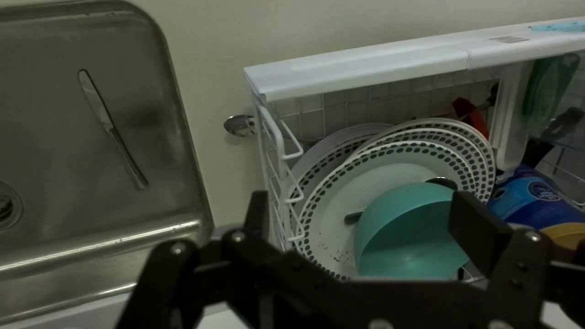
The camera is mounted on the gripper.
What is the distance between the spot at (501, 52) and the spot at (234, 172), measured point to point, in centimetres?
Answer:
About 34.5 cm, straight-line.
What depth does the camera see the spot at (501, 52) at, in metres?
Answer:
It's about 0.335 m away.
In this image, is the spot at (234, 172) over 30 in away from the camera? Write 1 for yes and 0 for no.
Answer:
0
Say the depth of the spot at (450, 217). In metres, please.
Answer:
About 0.160 m.
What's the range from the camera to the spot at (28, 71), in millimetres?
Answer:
The camera is 448 mm from the spot at (28, 71).
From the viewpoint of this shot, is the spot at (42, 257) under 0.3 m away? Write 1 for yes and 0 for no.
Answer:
0
